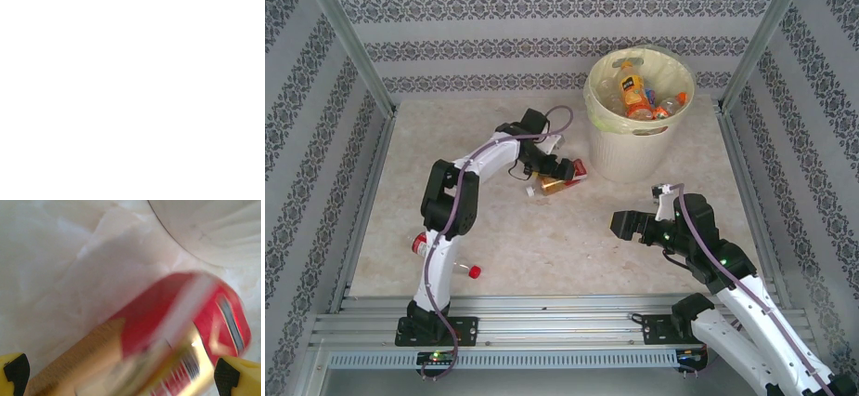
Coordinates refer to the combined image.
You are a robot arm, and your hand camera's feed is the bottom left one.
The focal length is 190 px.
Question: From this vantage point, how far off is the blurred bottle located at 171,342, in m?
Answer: 0.098 m

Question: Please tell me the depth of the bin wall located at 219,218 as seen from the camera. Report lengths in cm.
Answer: 12.1 cm

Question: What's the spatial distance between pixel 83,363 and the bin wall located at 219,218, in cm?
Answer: 11.9 cm

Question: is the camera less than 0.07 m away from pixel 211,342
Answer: no

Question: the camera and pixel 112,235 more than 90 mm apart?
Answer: yes

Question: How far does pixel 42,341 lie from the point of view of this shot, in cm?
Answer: 12.7 cm

